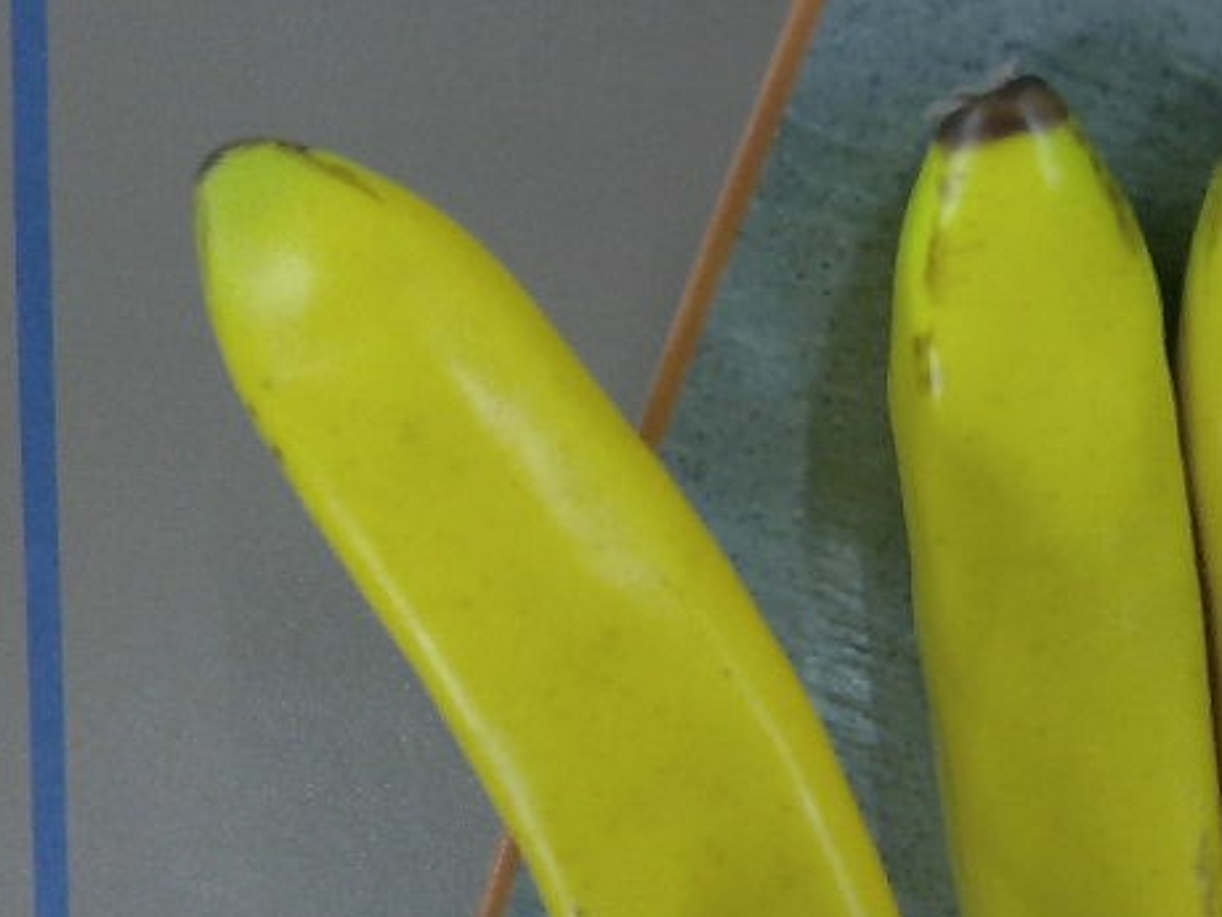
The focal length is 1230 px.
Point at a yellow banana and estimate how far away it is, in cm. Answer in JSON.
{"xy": [1053, 580], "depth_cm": 15.3}
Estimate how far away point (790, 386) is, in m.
0.18
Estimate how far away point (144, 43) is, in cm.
27.2
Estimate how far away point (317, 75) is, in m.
0.26
